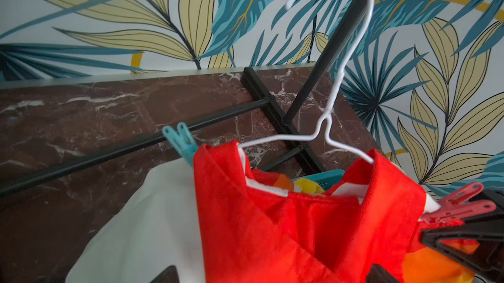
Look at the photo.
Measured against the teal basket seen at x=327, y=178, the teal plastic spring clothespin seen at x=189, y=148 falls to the left in the image.
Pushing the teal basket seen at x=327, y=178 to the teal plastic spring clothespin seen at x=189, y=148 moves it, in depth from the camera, closer
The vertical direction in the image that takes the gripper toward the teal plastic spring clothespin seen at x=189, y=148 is up.
